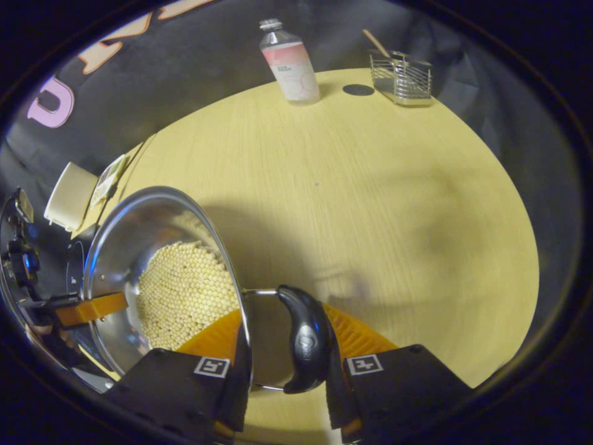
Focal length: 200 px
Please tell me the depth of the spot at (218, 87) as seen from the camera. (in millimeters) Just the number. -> 348
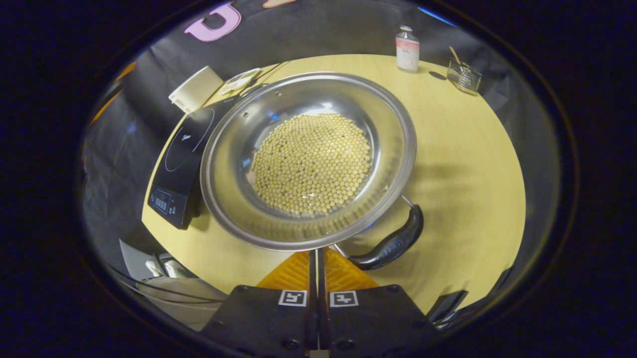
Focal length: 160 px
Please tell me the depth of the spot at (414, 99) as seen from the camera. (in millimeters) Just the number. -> 250
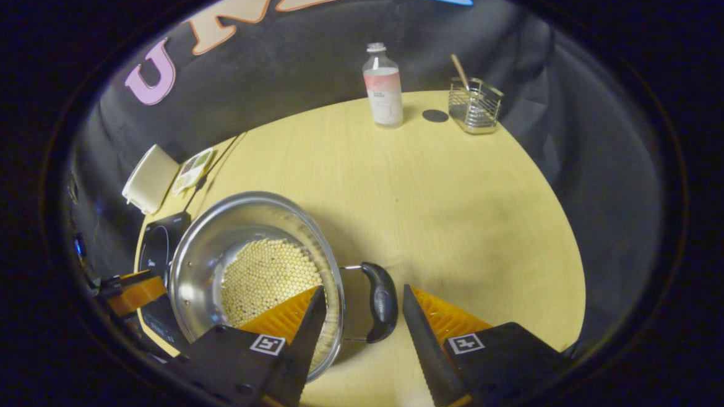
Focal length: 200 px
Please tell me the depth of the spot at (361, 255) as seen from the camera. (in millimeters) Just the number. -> 240
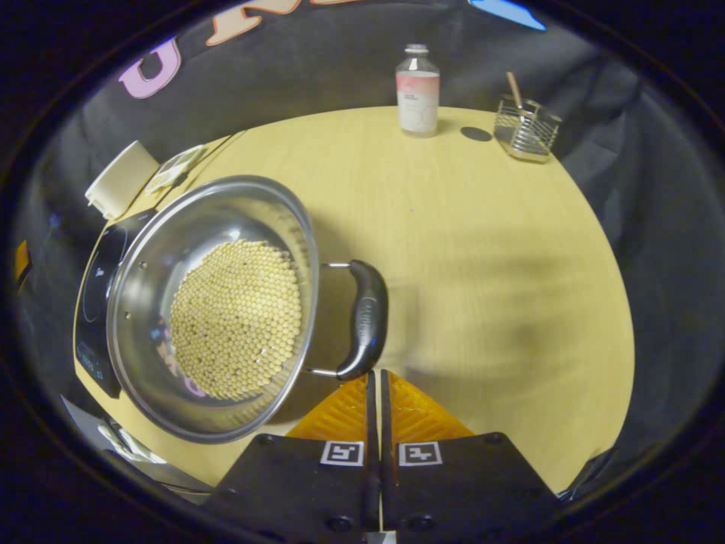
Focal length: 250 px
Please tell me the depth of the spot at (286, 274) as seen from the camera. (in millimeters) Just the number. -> 240
